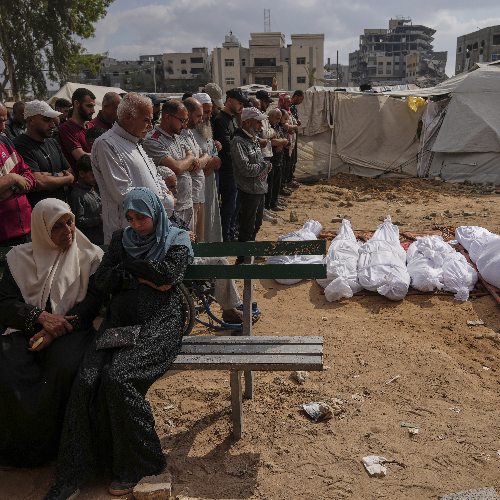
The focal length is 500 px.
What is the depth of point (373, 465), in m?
2.32
